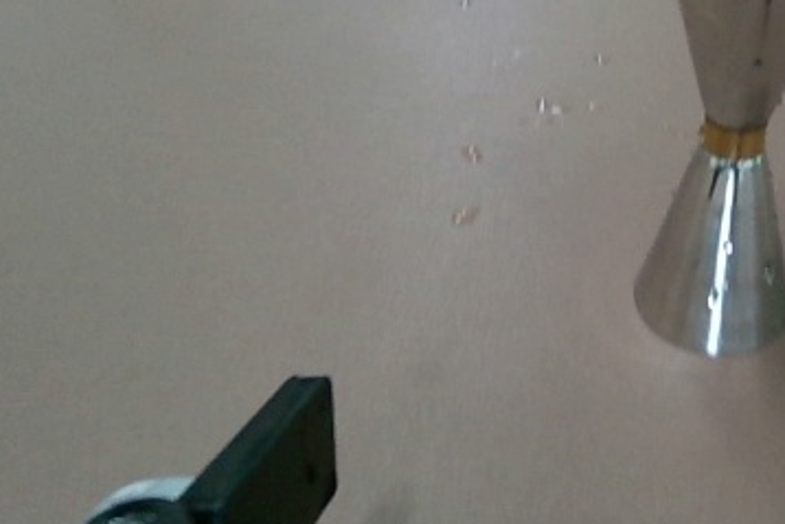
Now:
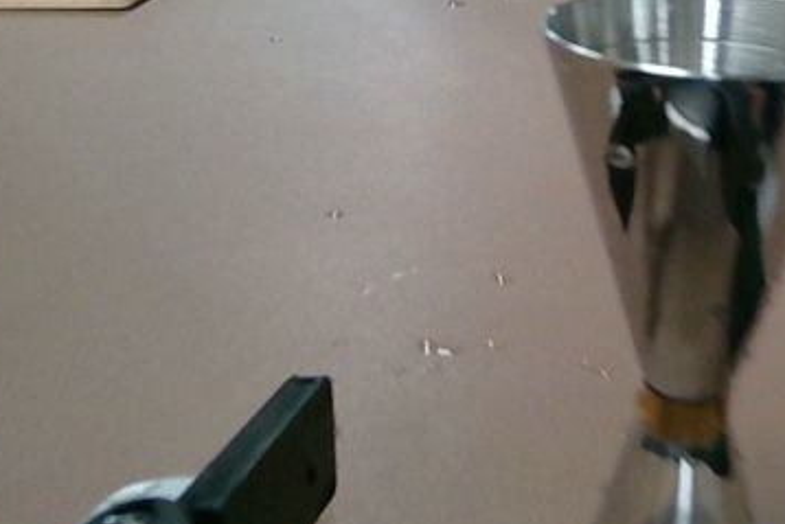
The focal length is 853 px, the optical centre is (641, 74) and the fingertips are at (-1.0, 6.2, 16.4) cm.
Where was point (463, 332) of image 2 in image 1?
[570, 96]
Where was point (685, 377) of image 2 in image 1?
[734, 110]
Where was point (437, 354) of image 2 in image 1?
[550, 111]
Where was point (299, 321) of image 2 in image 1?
[440, 82]
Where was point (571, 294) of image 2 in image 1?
[657, 73]
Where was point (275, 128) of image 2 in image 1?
out of view
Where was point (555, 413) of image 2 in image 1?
[641, 156]
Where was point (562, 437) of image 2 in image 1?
[645, 172]
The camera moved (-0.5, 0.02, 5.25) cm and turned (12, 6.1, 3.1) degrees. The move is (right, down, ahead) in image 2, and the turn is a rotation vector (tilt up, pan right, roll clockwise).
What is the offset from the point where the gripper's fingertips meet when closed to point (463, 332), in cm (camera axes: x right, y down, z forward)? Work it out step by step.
In image 1: (570, 96)
Lens distortion: small
With the camera's turn undone = (570, 96) rotated by (-12, -6.1, -3.1) degrees = (480, 287)
Disparity in y = 287 - 332 = -45 px
Pixels from centre = 287 - 74 = 213 px
Depth = (focal length * move down - pixels from centre * move ahead) / disparity = (853 * 0.02 - 213 * 5.25) / (-45) = (17.06 - 1118.25) / (-45) = -1101.19 / (-45) = 24.5 cm
Right of the camera = (x - centre x) * depth / focal length = (463 - 641) * 24.5 / 853 = -5.1 cm
Down from the camera = (y - centre y) * depth / focal length = (332 - 74) * 24.5 / 853 = 7.4 cm
Offset = (right, down, depth) - fingertips = (-5.1, 7.4, 24.5) - (-1.0, 6.2, 16.4) = (-4.1, 1.2, 8.1) cm
Would closing now pinch that exact spot? no
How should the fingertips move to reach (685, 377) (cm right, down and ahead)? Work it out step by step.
In image 1: (734, 110)
Lens distortion: small
With the camera's turn undone = (734, 110) rotated by (-12, -6.1, -3.1) degrees = (651, 290)
Disparity in y = 290 - 377 = -87 px
Pixels from centre = 290 - 74 = 216 px
Depth = (focal length * move down - pixels from centre * move ahead) / disparity = (853 * 0.02 - 216 * 5.25) / (-87) = (17.06 - 1134) / (-87) = -1116.94 / (-87) = 12.8 cm
Right of the camera = (x - centre x) * depth / focal length = (685 - 641) * 12.8 / 853 = 0.7 cm
Down from the camera = (y - centre y) * depth / focal length = (377 - 74) * 12.8 / 853 = 4.5 cm
Offset = (right, down, depth) - fingertips = (0.7, 4.5, 12.8) - (-1.0, 6.2, 16.4) = (1.7, -1.7, -3.6) cm
Would closing now pinch that exact spot? no
